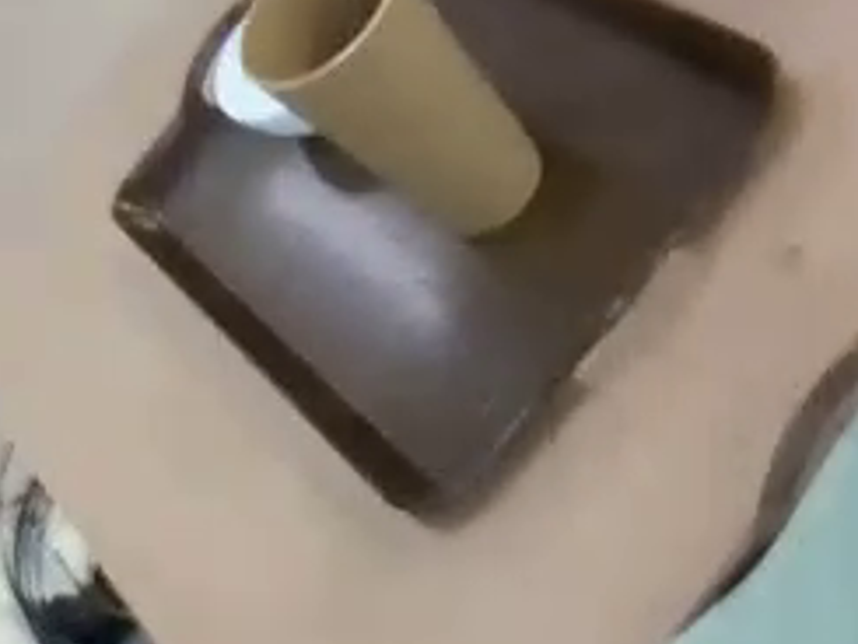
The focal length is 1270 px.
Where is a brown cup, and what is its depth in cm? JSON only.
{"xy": [365, 61], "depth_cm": 52.0}
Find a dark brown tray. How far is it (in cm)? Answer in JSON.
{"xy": [418, 341], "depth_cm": 65.5}
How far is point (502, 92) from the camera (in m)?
0.687
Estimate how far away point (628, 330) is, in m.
0.598
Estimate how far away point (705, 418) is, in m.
0.562
